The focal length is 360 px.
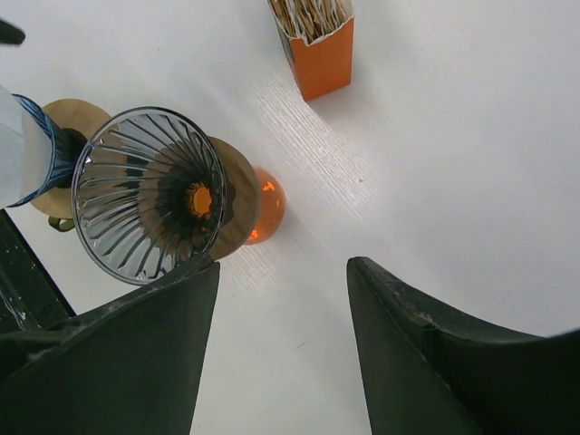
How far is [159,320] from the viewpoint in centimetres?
8.3

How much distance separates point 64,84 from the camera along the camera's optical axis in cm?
46.2

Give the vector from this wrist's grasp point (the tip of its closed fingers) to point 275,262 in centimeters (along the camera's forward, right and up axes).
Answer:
(25.5, -1.1, -3.5)

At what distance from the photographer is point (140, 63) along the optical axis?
17.41 inches

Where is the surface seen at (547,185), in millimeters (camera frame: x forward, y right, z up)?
(355, 262, 30)

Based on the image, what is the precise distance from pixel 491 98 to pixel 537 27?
83mm

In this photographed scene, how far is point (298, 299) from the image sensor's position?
39.8 centimetres

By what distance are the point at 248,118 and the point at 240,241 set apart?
198mm

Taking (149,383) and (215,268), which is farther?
(215,268)

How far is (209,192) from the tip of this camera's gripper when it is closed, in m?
0.15

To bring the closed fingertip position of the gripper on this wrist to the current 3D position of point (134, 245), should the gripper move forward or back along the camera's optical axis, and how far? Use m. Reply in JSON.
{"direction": "forward", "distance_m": 0.097}

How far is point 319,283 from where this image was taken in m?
0.40

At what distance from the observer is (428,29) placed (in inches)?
14.96

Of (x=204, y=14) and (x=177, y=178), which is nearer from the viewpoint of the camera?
(x=177, y=178)

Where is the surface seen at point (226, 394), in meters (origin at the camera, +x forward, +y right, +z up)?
(0.411, -0.072, -0.209)

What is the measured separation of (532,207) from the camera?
357mm

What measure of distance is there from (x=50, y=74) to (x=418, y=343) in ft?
1.85

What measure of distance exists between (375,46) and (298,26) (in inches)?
5.55

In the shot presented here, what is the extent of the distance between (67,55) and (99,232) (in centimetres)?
35.8

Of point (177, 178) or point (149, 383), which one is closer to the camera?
point (149, 383)

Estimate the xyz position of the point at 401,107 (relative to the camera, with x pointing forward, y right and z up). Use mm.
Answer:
(383, 123, 116)

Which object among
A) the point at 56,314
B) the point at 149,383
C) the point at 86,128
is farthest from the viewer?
the point at 56,314

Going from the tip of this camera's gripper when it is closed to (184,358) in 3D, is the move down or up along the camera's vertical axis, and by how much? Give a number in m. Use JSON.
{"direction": "down", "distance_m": 0.023}

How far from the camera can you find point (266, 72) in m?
0.41

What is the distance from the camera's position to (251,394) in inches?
15.97

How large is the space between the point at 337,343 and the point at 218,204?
0.25 metres

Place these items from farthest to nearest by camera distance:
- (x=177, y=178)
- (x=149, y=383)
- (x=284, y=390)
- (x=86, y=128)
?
(x=284, y=390) → (x=86, y=128) → (x=177, y=178) → (x=149, y=383)
